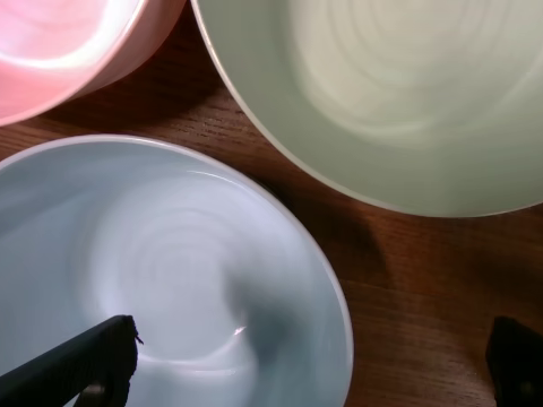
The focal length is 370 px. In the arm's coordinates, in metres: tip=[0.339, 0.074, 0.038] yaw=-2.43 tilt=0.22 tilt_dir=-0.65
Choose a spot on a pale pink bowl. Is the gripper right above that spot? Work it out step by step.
Pale pink bowl: pixel (40, 50)
Spot straight below the gripper: (314, 297)
Error right in the picture: about -0.096 m
Error up in the picture: about 0.077 m
Picture right, in the arm's axes = (cos(yaw), sin(yaw)) = (cos(-2.43), sin(-2.43)) = (-0.757, -0.653)
Picture up, in the arm's axes = (-sin(yaw), cos(yaw)) = (0.653, -0.757)
Move = error right * picture right + error up * picture up = -0.096 * (-0.757, -0.653) + 0.077 * (0.653, -0.757) = (0.123, 0.004) m
Goal = tip + move = (0.339, 0.074) + (0.123, 0.004) = (0.462, 0.078) m
Length of the move = sqrt(0.123^2 + 0.004^2) = 0.123 m
Lined up (within 0.02 m)? 0.123 >= 0.02, so no
